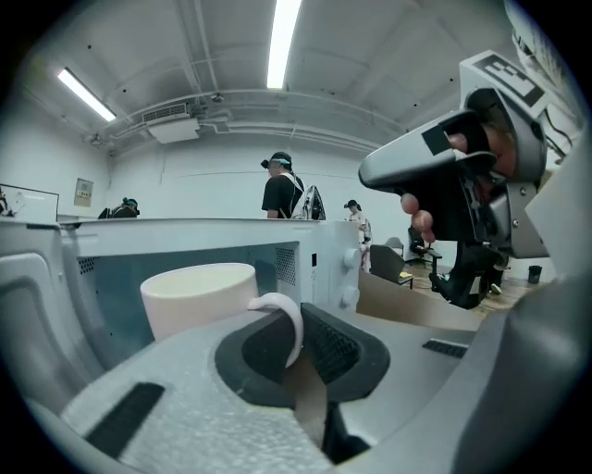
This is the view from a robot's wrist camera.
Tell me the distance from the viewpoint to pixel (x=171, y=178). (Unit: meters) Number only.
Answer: 2.02
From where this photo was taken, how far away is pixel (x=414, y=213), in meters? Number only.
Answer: 0.10
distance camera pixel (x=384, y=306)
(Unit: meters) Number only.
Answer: 0.38
